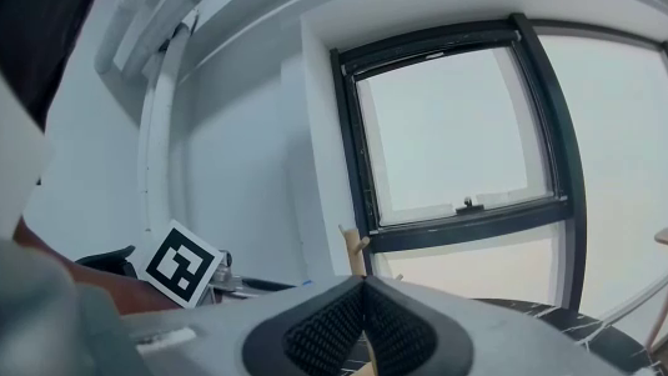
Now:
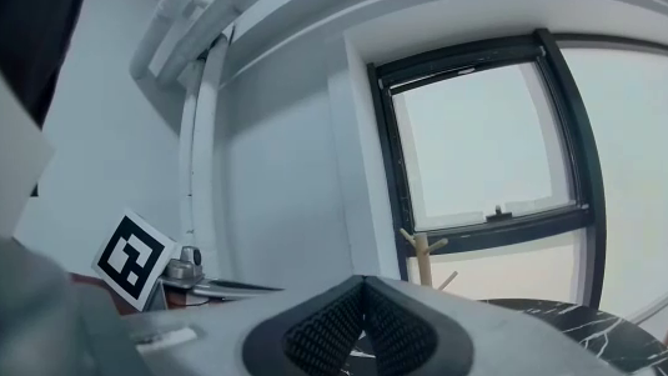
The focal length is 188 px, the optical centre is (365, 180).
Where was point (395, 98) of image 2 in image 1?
[359, 84]
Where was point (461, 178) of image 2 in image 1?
[429, 168]
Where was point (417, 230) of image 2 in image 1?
[382, 224]
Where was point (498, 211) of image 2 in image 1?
[469, 204]
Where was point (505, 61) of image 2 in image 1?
[476, 46]
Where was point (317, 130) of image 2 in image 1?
[269, 119]
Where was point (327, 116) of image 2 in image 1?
[280, 104]
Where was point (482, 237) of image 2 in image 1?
[452, 232]
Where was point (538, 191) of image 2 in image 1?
[513, 183]
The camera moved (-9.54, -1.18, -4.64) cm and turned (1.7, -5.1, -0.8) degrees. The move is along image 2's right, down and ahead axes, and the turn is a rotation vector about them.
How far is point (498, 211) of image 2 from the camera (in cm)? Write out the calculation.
In image 1: (469, 204)
Lens distortion: too large to triangulate
Depth by eye ≈ 72.7 cm
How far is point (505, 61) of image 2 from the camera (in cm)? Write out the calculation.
In image 1: (476, 46)
Lens distortion: too large to triangulate
Depth by eye ≈ 68.2 cm
